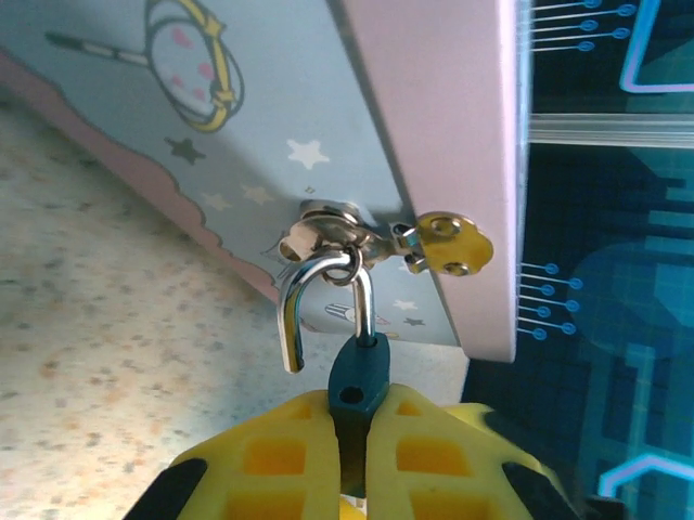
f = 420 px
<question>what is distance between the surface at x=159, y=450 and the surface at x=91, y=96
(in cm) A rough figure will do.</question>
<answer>11</answer>
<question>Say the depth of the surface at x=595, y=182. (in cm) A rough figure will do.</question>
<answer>71</answer>
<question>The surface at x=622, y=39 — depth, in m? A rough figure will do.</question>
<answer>0.56</answer>
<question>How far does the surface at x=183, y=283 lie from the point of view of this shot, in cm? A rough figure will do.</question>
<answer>13</answer>
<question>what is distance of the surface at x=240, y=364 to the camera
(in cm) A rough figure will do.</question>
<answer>16</answer>
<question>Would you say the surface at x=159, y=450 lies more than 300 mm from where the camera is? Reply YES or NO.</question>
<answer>NO</answer>
